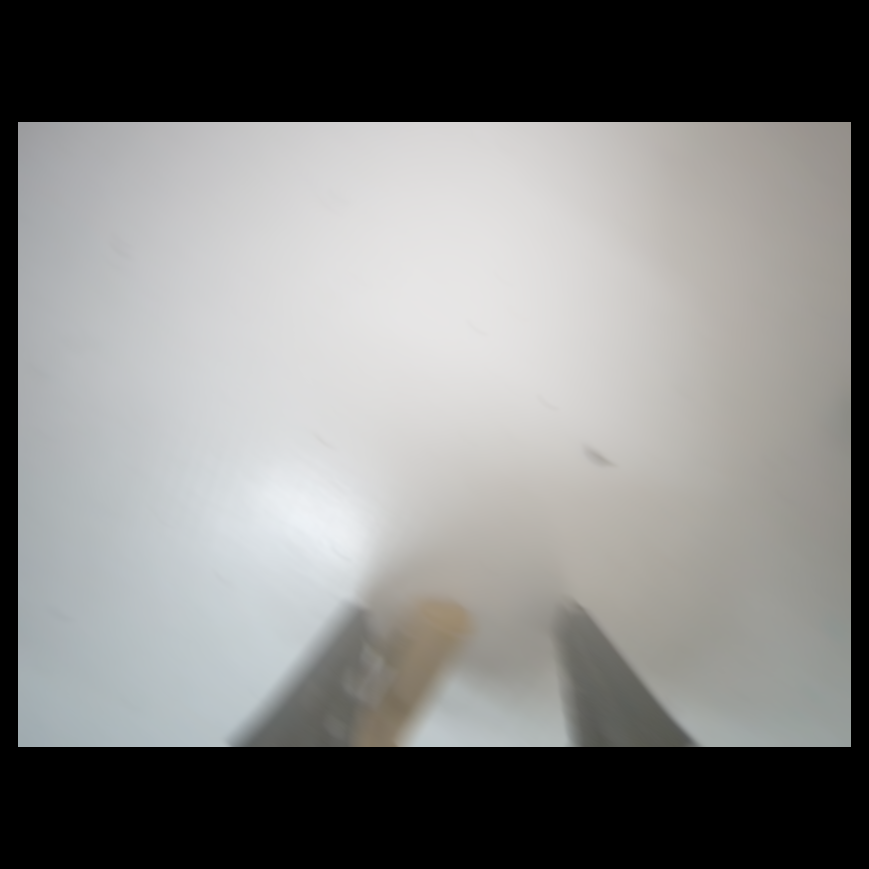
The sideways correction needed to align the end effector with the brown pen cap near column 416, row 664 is 1.2 cm to the left.
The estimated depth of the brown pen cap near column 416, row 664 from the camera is 8.9 cm.
